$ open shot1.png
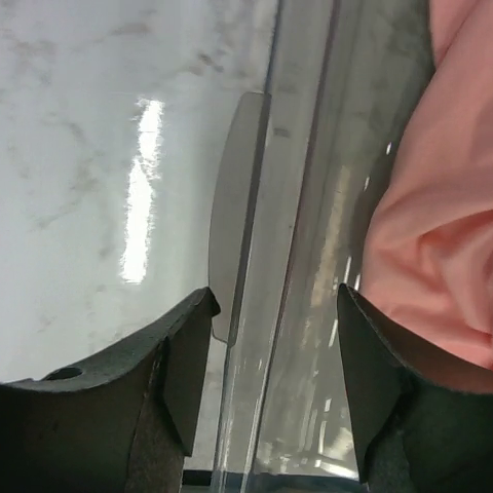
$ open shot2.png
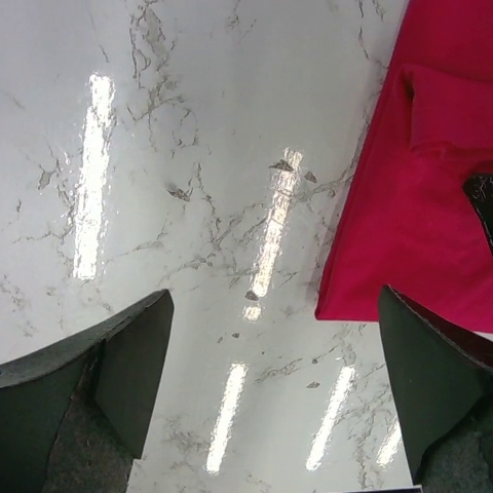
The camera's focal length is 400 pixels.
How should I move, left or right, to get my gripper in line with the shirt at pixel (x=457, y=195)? Right
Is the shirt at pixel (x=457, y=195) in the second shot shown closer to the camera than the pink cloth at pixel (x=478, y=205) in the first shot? No
